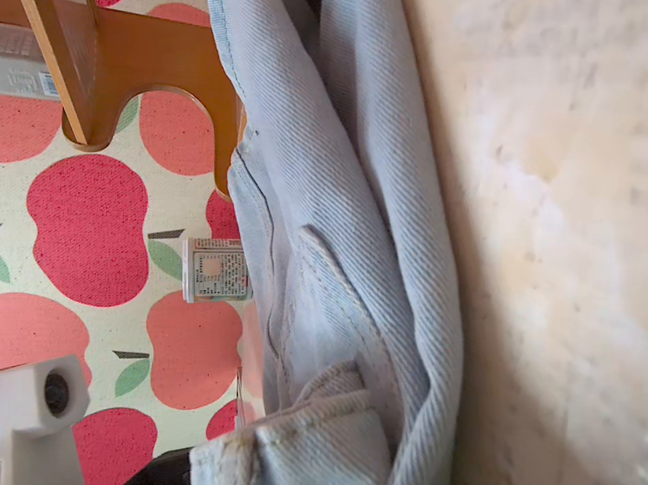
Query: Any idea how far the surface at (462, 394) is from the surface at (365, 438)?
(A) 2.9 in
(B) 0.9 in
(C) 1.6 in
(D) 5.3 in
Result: B
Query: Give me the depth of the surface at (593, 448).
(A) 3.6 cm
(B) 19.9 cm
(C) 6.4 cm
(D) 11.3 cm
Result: C
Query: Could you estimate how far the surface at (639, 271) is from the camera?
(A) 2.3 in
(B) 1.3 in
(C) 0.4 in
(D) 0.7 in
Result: A
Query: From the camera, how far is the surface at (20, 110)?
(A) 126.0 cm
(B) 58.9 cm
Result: B
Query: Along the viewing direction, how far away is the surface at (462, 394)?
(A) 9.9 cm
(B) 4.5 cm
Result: A
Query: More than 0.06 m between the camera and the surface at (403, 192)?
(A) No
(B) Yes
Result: B
